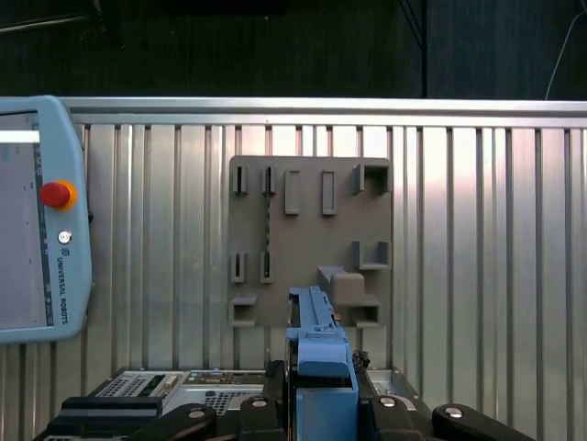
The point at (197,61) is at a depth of 1296 mm.
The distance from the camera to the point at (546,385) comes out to 470 mm.
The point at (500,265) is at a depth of 473 mm.
